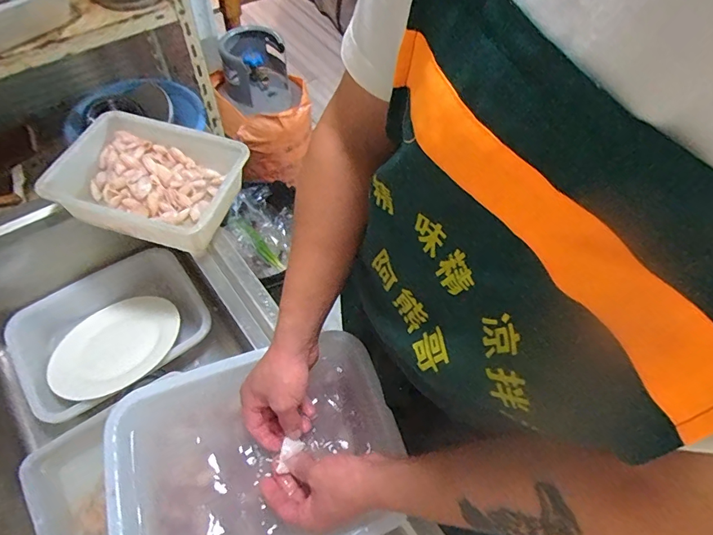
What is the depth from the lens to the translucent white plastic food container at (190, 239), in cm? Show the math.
Edges: (57, 159), (230, 207)
True size across the line of sight ≈ 31.2 cm
Size in the image = √((230 − 57)² + (207 − 159)²) = 180 px
Focal length ≈ 430 px
Depth = focal length × true size / size in the image = 430 × 31.2 / 180 = 74.5 cm
